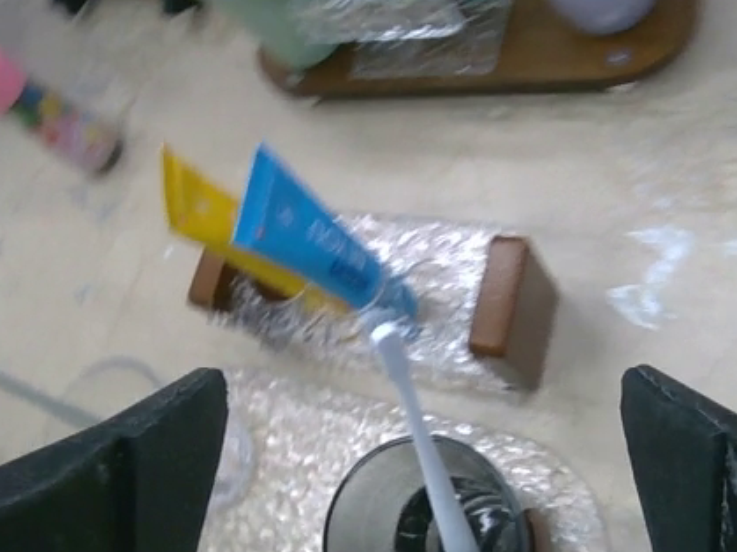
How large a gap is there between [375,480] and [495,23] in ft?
0.97

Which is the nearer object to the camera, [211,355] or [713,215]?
[713,215]

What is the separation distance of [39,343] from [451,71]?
37.8 centimetres

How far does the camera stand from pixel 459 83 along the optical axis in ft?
1.43

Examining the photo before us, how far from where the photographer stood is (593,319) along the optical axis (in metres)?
0.37

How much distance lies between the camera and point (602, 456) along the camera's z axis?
343mm

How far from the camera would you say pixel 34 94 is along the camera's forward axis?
20.75 inches

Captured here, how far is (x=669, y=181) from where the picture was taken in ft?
1.24

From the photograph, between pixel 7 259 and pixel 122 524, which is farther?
pixel 7 259

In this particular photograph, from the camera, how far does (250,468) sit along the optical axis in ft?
1.42

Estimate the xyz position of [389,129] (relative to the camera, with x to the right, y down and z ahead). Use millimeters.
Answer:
(15, -100, 479)

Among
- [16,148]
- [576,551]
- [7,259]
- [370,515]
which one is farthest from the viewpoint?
[16,148]

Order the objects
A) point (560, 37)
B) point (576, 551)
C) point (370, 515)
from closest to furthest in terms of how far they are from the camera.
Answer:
point (370, 515)
point (576, 551)
point (560, 37)

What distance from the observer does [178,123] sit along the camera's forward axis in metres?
0.58

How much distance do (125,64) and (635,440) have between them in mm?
607

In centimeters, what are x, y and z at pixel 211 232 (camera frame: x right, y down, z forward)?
(-7.1, -1.9, 32.3)

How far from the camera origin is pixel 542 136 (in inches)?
16.70

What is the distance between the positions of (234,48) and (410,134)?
19.6 centimetres

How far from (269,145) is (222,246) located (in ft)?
0.68

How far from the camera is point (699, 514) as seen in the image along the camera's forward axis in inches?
4.03

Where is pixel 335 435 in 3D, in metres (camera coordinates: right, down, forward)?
(-0.020, 0.096, 0.415)

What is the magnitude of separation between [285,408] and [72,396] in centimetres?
18.7

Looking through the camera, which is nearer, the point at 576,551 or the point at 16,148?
the point at 576,551
